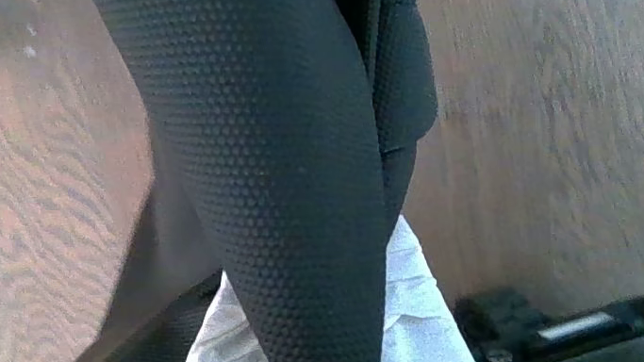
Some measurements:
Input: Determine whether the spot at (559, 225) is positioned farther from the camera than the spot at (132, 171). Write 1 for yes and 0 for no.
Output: 1
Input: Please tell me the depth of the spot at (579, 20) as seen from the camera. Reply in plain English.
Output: Close to 80.0 cm.
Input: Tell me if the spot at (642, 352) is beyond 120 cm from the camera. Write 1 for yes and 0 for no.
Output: 0
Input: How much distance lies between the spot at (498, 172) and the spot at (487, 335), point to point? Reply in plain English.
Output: 22.4 cm or so.
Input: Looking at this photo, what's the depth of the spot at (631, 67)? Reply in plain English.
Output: About 82.1 cm.
